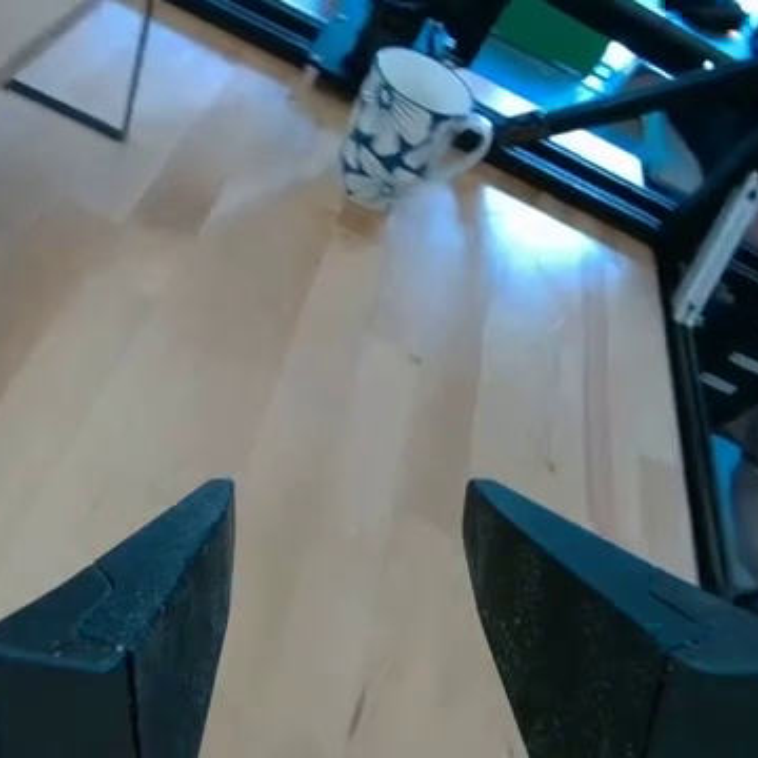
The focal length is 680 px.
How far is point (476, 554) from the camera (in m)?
0.099
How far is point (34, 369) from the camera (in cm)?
39.4
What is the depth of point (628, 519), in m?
0.493
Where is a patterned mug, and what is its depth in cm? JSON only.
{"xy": [415, 102], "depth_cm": 51.1}
